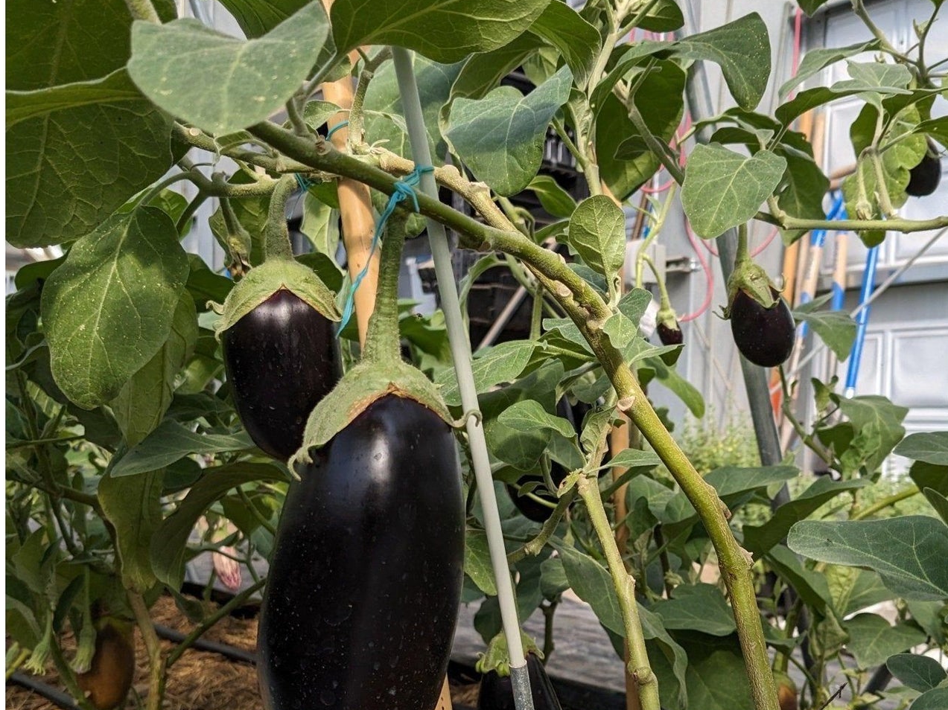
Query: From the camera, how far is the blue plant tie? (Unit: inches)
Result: 25
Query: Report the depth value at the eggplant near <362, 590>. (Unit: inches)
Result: 24
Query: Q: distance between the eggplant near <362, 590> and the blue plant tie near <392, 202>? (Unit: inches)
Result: 7
